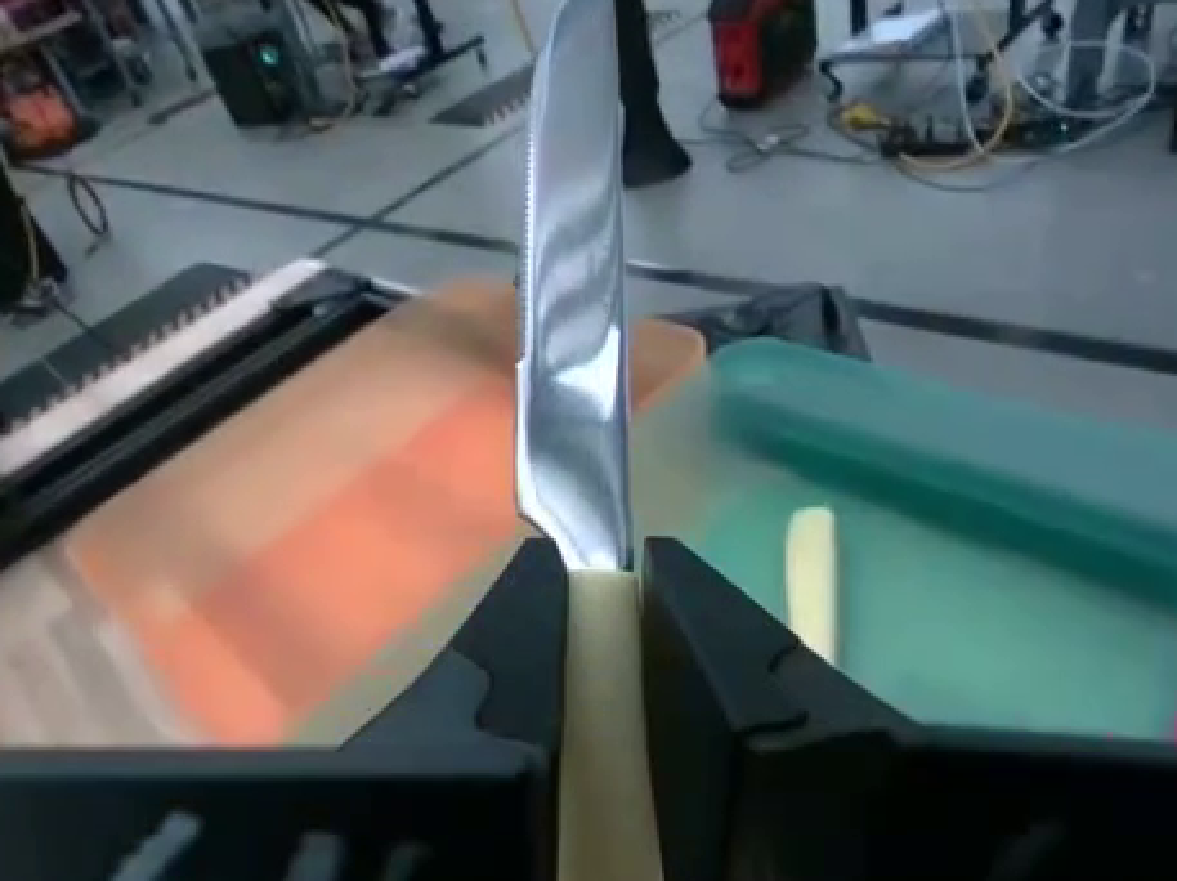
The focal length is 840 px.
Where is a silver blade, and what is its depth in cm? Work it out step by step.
Location: (573, 287)
Opposite edges: (521, 275), (621, 274)
Size in pixels = sqrt((621 - 521)^2 + (275 - 274)^2) = 100 px
Real size: about 1.3 cm
Depth = focal length * real size / size in pixels = 840 * 1.3 / 100 = 10.9 cm
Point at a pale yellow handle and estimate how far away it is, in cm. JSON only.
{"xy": [606, 802], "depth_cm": 8.9}
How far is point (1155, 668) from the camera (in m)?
0.267
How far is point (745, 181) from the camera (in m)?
2.605
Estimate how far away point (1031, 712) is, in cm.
26.9
